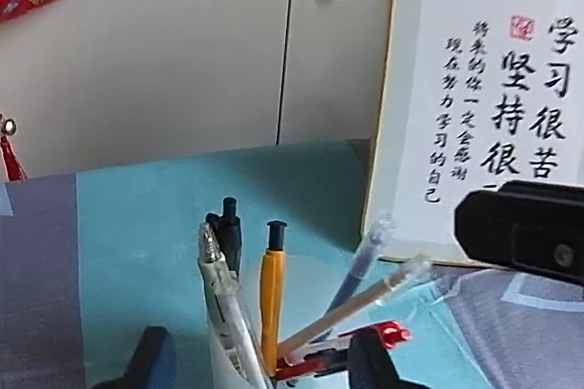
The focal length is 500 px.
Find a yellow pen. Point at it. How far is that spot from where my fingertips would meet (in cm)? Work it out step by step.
Where the fingertips would meet: at (268, 346), depth ≈ 13.1 cm
Yellow pen: at (269, 302), depth ≈ 23.0 cm
Forward = object depth - fingertip depth = 23.0 - 13.1 = 9.9 cm
Right of the fingertips ≈ 0.1 cm
Down from the fingertips ≈ 0.5 cm
Total distance = sqrt(forward^2 + right^2 + down^2) = sqrt(9.9^2 + 0.1^2 + 0.5^2) = 9.9 cm
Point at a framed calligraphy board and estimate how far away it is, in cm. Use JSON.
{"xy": [500, 100], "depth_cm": 32.5}
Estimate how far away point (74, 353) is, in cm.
29.8
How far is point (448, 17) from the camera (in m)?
0.307
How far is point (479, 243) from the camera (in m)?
0.124
